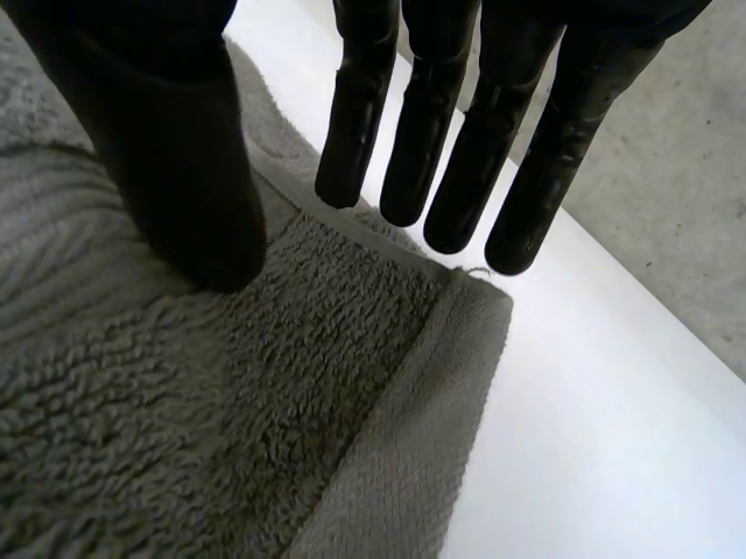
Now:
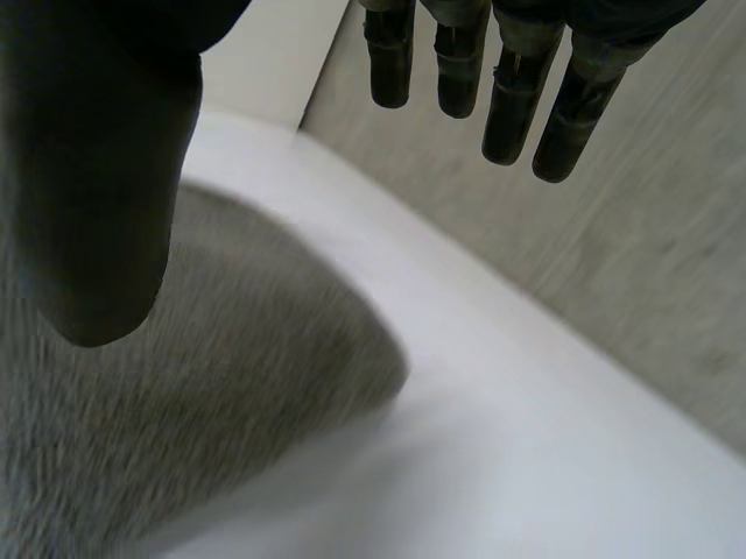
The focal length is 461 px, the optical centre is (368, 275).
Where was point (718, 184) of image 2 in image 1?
out of view
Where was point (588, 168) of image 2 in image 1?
out of view
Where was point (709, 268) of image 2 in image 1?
out of view
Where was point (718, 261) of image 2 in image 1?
out of view
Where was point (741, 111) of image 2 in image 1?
out of view
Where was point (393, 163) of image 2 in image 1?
out of view
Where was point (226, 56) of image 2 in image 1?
out of view
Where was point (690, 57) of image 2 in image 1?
out of view
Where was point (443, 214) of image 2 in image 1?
out of view
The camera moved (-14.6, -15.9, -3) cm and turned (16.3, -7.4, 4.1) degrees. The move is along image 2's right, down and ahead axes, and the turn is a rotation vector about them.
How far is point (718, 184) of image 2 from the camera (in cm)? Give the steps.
Same point in image 1: out of view, so can't triangulate
Depth by eye: about 50.2 cm
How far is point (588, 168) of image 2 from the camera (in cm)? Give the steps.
Same point in image 1: out of view, so can't triangulate
Depth by eye: about 58.8 cm
